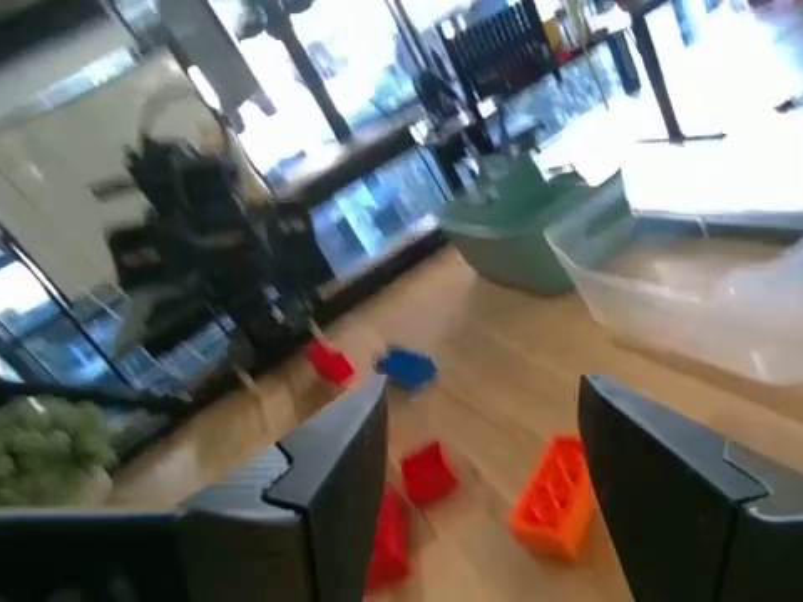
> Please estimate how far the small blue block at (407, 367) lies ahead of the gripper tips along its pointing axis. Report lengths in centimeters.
Approx. 34.2 cm.
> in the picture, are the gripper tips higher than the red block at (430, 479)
Yes.
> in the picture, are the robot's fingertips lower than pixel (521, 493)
No.
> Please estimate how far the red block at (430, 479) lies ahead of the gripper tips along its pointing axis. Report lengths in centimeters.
Approx. 19.0 cm.
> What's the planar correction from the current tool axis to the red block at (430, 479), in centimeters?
The gripper should go 1.6 cm left and 17.2 cm down.
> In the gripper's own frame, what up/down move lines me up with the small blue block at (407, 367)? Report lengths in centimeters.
You'd move 17.0 cm down.
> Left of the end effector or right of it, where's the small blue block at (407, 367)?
Left, I think.
